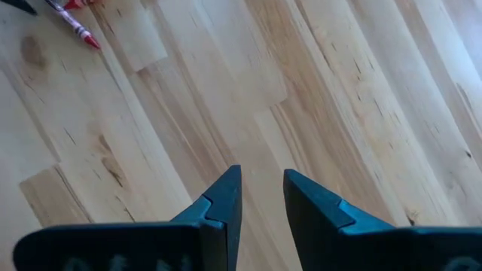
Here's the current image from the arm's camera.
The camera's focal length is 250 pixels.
Query: How far must you still advance to be level with the red crayon at x=80, y=31? Answer in a sentence.
Result: The forward offset of the red crayon at x=80, y=31 from the gripper's fingertips along the tool axis is 14cm.
Query: Please give the horizontal and the vertical move that line up the jaws with the red crayon at x=80, y=31. Answer in a sentence.
Result: Depth aside, aligning with the red crayon at x=80, y=31 needs a move of 16cm left and 7cm up.
